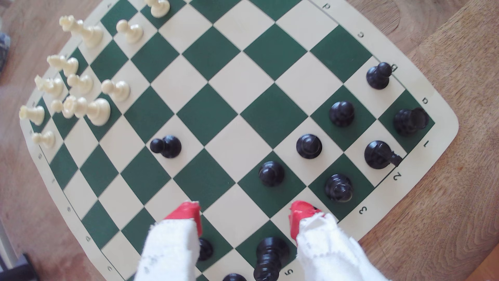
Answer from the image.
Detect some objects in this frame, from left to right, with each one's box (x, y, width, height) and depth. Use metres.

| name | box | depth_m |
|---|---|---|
| white chess piece | [19, 105, 26, 21] | 0.258 |
| green and white chessboard | [21, 0, 437, 281] | 0.241 |
| white chess piece | [32, 131, 23, 17] | 0.258 |
| white chess piece | [34, 75, 29, 23] | 0.257 |
| white chess piece | [47, 55, 32, 22] | 0.256 |
| white chess piece | [59, 15, 44, 33] | 0.250 |
| white chess piece | [63, 95, 47, 31] | 0.243 |
| white chess piece | [67, 74, 26, 20] | 0.254 |
| white chess piece | [101, 80, 29, 22] | 0.246 |
| white chess piece | [116, 20, 27, 23] | 0.247 |
| black chess piece | [150, 135, 31, 23] | 0.237 |
| black chess piece | [198, 238, 15, 23] | 0.235 |
| black chess piece | [253, 237, 37, 44] | 0.213 |
| black chess piece | [259, 161, 26, 26] | 0.222 |
| black chess piece | [296, 134, 26, 25] | 0.226 |
| black chess piece | [325, 174, 28, 28] | 0.205 |
| black chess piece | [364, 140, 39, 29] | 0.216 |
| black chess piece | [366, 62, 26, 28] | 0.220 |
| black chess piece | [393, 107, 36, 29] | 0.209 |

